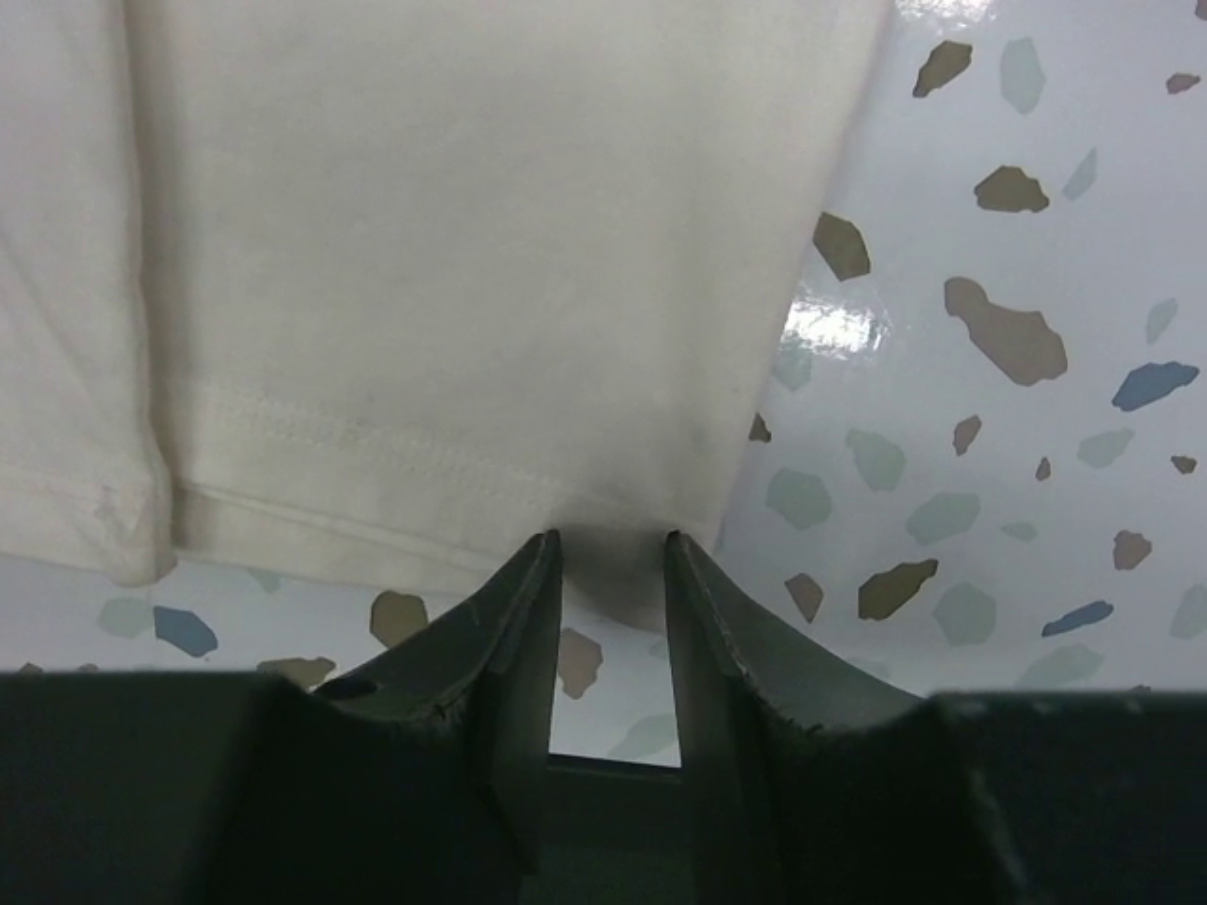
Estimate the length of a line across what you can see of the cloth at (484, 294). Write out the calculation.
Actual size ≈ 11.3 cm
Opposite edges: (144, 273), (782, 313)
Apparent size = sqrt((782 - 144)^2 + (313 - 273)^2) = 639 px
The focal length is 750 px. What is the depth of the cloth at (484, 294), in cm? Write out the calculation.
Distance from the camera = focal length * actual size / apparent size = 750 * 11.3 / 639 = 13.3 cm
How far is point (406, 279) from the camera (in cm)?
13.1
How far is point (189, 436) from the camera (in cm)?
14.0
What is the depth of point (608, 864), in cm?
20.2
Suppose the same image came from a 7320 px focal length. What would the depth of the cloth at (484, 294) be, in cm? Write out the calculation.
Distance from the camera = focal length * actual size / apparent size = 7320 * 11.3 / 639 = 129.4 cm
